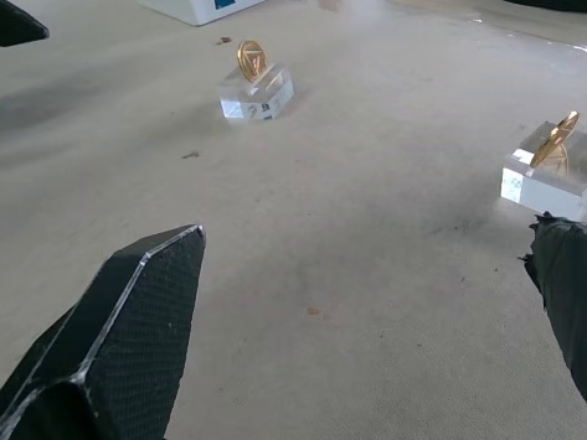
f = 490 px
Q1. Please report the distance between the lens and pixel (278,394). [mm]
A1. 140 mm

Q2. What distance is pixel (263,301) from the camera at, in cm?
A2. 16.7 cm

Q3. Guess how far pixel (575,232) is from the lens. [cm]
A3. 8.5 cm

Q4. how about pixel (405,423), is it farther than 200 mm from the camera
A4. no

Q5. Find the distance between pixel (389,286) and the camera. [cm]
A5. 16.3 cm

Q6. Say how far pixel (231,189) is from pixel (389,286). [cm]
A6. 9.0 cm

